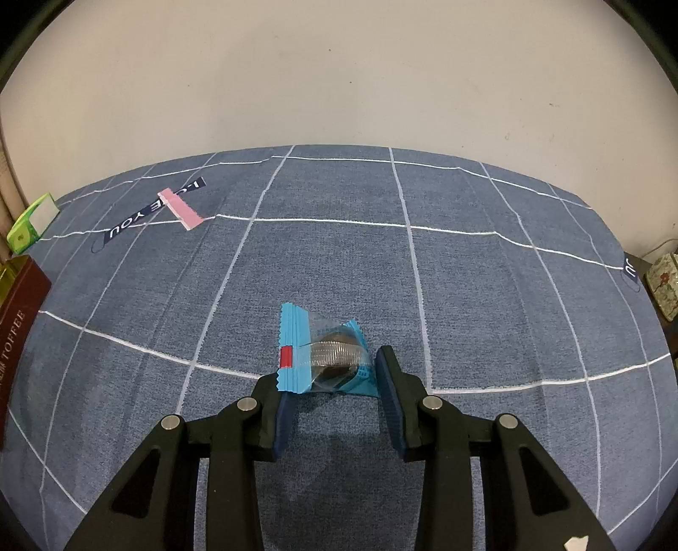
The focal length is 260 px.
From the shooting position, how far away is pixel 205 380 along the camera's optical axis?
0.391ft

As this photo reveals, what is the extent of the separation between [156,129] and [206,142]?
10.6 cm

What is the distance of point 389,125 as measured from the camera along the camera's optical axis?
280mm

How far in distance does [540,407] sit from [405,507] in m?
0.09

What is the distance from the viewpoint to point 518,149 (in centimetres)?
26.2

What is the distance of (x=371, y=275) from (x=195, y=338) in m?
0.12

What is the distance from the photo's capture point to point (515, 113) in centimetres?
22.6

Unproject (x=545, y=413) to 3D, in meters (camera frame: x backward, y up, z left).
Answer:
(-0.099, -0.071, -0.117)

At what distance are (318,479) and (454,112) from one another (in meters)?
0.38

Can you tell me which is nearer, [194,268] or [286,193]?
[194,268]

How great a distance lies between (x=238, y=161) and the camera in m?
0.29

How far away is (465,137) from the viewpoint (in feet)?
0.89

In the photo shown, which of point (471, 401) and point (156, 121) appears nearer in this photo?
point (471, 401)

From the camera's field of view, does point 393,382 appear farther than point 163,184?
No

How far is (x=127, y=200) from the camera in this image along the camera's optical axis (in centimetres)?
25.6

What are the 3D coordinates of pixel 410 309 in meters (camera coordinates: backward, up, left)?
(-0.147, -0.013, -0.042)

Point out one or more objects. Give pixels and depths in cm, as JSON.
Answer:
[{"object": "blue-wrapped snack", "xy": [326, 352], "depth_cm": 9.8}]

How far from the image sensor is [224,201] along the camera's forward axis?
22.5 cm
